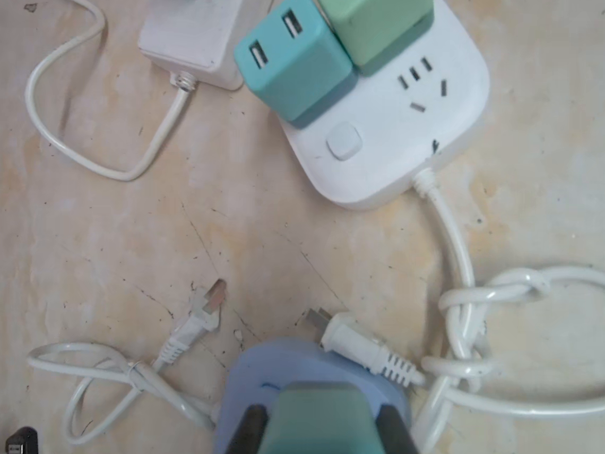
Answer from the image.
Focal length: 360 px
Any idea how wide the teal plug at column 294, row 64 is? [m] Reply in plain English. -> A gripper closing on the teal plug at column 294, row 64 needs an opening of about 0.039 metres.
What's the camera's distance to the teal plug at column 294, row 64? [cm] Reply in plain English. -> The range from the camera to the teal plug at column 294, row 64 is 14.6 centimetres.
